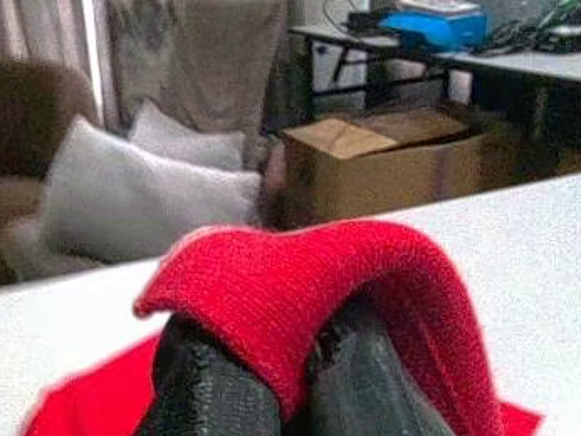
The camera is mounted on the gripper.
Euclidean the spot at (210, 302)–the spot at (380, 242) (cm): 2.6
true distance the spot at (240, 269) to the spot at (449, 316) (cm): 3.9
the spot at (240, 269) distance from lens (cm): 7.7
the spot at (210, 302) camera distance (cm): 7.3
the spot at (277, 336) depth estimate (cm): 7.2
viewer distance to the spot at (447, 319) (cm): 10.2
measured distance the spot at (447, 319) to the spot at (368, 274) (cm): 2.3
